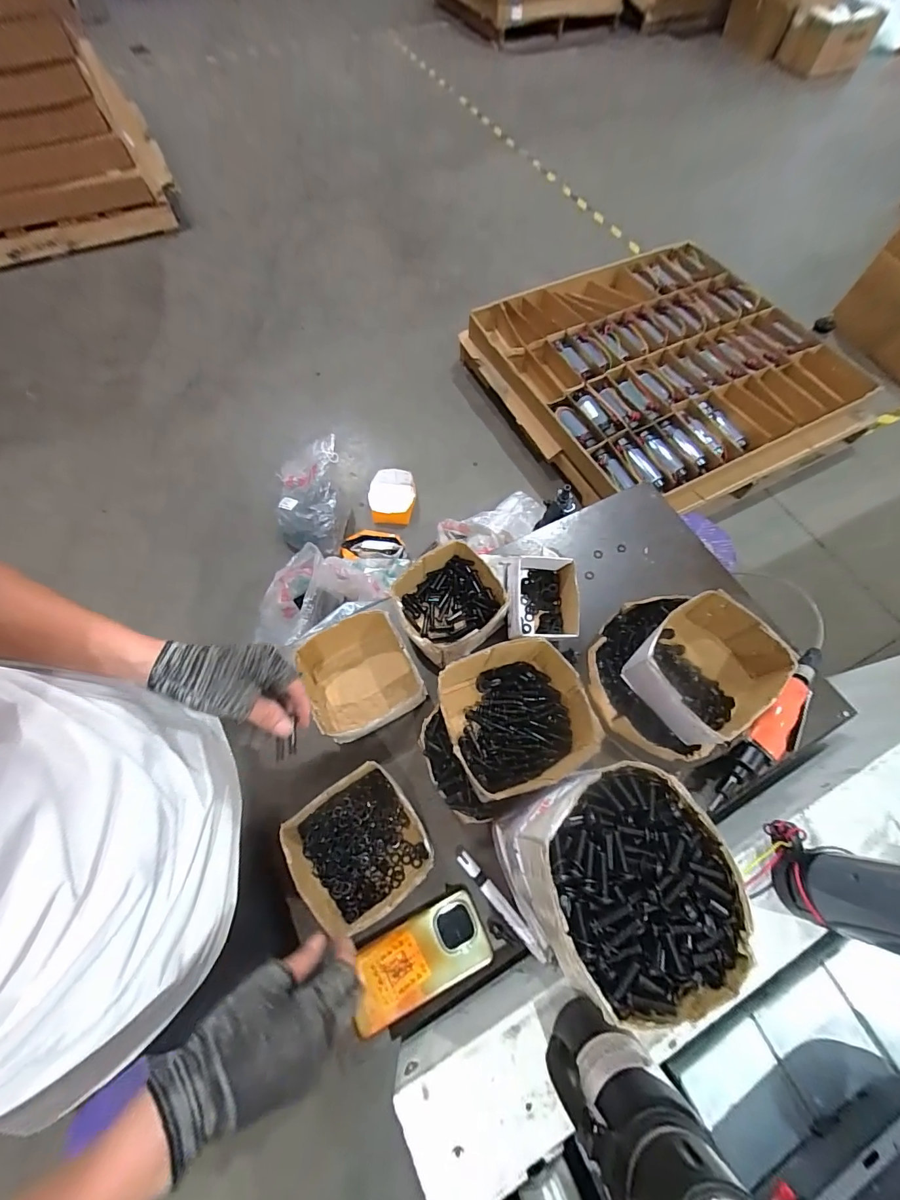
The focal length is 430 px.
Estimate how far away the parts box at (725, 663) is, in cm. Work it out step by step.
Edges: (759, 620), (662, 723)
Real size parallel to the image plane ≈ 17.8 cm
Size in pixels = √((759 − 662)² + (723 − 620)²) = 141 px
Depth = focal length × real size / size in pixels = 430 × 17.8 / 141 = 54.3 cm
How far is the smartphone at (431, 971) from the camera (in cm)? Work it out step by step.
Edges: (355, 1015), (487, 933)
Real size parallel to the image plane ≈ 17.7 cm
Size in pixels = √((487 − 355)² + (1015 − 933)²) = 155 px
Depth = focal length × real size / size in pixels = 430 × 17.7 / 155 = 49.1 cm
